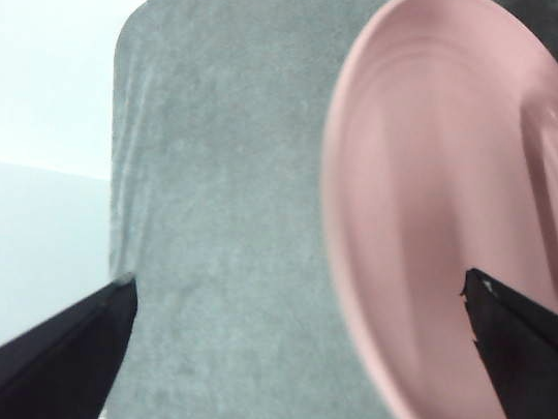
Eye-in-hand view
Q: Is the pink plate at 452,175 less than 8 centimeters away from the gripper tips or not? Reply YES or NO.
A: NO
